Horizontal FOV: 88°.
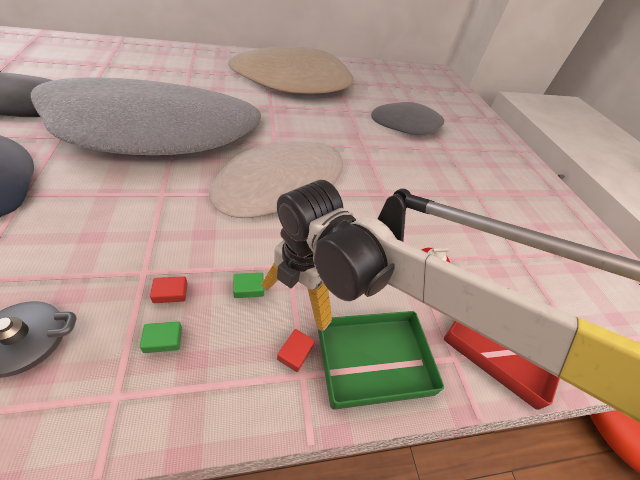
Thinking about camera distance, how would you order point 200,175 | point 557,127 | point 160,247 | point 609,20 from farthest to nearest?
1. point 609,20
2. point 557,127
3. point 200,175
4. point 160,247

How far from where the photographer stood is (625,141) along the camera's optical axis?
2032 millimetres

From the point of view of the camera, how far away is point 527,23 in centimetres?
227.5

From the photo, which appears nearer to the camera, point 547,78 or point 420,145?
point 420,145

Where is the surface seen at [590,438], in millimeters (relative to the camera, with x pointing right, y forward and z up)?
(1121, 1368, -823)

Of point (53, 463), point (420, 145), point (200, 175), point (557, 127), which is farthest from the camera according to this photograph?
point (557, 127)

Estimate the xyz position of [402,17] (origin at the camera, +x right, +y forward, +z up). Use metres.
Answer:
(0.622, 2.488, 1.678)

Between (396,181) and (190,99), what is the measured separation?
0.889 metres

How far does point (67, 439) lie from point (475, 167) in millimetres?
1608

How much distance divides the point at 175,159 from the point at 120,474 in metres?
0.973

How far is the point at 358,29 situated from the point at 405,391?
8.561 ft

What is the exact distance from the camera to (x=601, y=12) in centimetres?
257.0

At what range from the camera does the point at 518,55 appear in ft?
7.996

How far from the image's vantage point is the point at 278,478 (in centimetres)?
113.8

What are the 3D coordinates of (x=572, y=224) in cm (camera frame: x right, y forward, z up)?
(98.8, 129.1, 6.1)

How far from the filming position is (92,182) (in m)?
1.090

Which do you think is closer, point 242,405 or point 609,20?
point 242,405

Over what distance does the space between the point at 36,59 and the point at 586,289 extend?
2.500 meters

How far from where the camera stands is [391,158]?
4.682ft

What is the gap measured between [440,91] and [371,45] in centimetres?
95.0

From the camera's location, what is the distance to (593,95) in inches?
104.23

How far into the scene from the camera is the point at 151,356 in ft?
2.469

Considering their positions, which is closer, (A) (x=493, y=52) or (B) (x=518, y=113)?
(B) (x=518, y=113)
